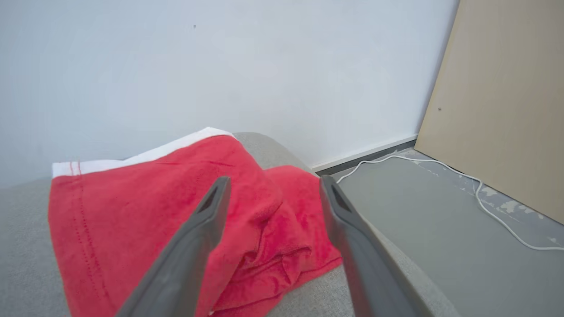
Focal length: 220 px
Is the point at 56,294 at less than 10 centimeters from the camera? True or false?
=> false
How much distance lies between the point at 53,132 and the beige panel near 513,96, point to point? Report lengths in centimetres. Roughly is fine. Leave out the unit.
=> 119
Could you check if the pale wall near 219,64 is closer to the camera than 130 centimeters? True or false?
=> true
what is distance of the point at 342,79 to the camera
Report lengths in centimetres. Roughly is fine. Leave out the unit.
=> 68
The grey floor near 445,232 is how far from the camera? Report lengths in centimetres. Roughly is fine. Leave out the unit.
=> 57
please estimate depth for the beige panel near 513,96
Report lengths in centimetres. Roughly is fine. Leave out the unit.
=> 64
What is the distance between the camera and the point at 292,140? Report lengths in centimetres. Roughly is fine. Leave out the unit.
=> 71
